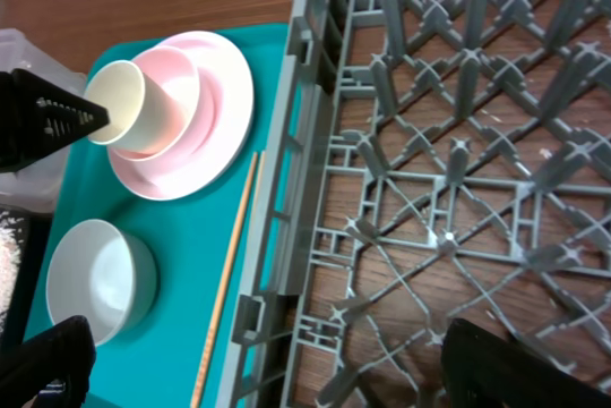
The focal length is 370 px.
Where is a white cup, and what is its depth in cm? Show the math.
Pixel: (147, 118)
Edges: (90, 80), (161, 147)
Apparent size = √((161 - 90)² + (147 - 80)²) = 98 px
Physical size ≈ 8.8 cm
Depth = focal length × physical size / apparent size = 370 × 8.8 / 98 = 33.2 cm
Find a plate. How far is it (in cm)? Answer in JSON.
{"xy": [215, 54], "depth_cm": 37.4}
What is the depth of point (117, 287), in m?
0.39
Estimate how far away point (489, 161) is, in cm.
26.6
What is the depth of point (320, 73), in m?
0.29
